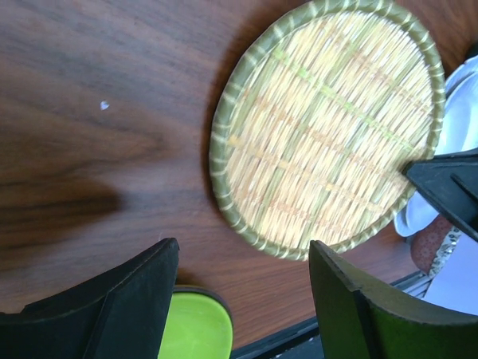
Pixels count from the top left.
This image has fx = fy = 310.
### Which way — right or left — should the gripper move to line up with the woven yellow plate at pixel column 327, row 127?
right

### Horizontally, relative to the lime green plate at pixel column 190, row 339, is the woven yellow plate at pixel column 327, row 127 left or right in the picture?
right

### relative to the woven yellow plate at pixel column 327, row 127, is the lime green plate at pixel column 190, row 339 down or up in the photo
down

